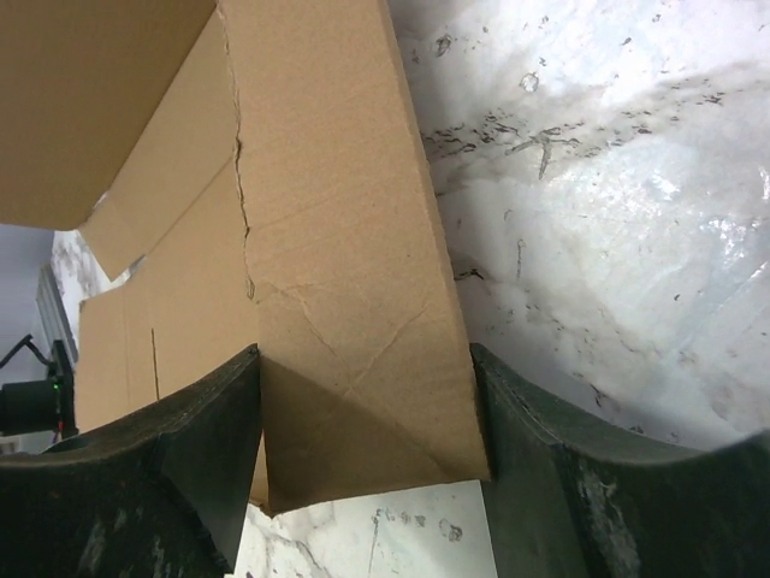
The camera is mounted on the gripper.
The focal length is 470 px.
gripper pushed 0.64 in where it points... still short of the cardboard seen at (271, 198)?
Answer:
yes
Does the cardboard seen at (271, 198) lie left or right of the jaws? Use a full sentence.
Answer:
Relative to my fingers, the cardboard seen at (271, 198) is on my left.
